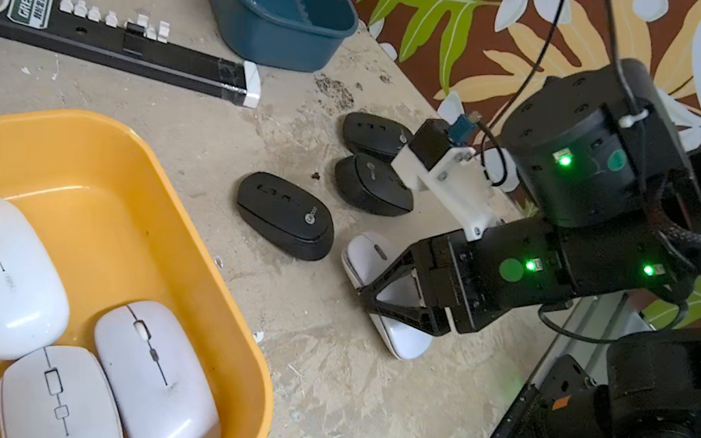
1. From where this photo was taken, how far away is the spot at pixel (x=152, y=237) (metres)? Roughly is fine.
0.32
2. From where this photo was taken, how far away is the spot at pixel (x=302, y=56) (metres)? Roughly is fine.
0.54
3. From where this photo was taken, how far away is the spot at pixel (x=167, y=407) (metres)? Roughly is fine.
0.26
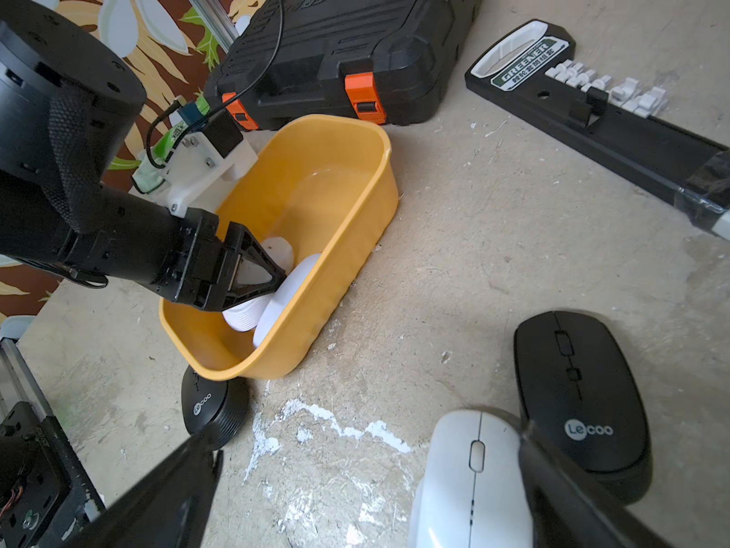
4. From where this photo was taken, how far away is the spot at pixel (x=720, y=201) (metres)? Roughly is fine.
0.19
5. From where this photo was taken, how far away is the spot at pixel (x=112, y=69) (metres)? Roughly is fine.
0.16
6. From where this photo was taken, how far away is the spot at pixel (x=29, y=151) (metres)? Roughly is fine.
0.14
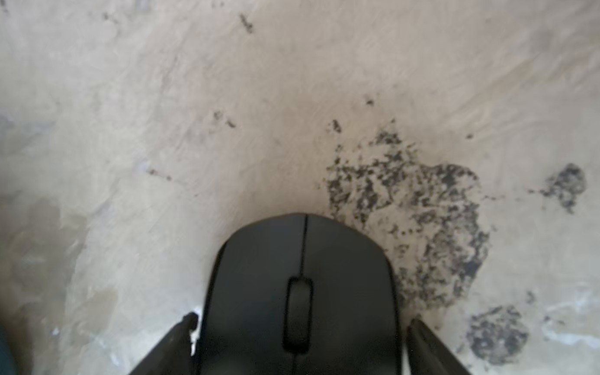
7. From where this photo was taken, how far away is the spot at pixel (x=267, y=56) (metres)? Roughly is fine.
0.09
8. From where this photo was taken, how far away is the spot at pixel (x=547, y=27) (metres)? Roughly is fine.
0.08
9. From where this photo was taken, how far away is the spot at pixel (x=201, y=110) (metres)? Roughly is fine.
0.10
